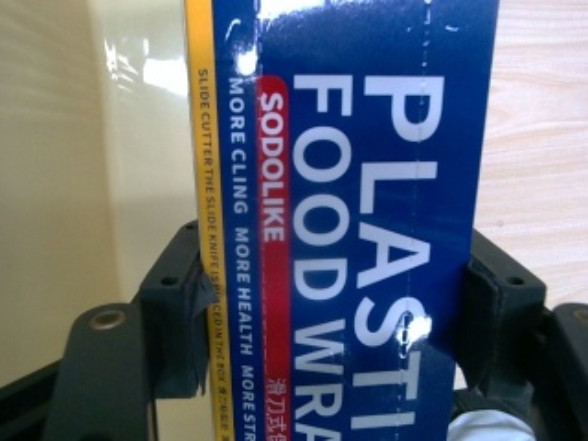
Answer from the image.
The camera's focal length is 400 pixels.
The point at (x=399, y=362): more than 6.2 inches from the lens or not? No
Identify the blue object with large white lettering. It is a box of plastic food wrap.
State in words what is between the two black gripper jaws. A blue box with a red label and a yellow edge is between the jaws.
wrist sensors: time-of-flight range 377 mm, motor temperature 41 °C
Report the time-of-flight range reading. 377 mm
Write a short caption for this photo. A robot gripper closes around a printed box of plastic food wrap.
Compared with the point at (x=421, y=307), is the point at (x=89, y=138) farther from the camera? Yes
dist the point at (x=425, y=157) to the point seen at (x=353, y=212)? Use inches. 0.7
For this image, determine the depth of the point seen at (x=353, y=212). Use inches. 3.1
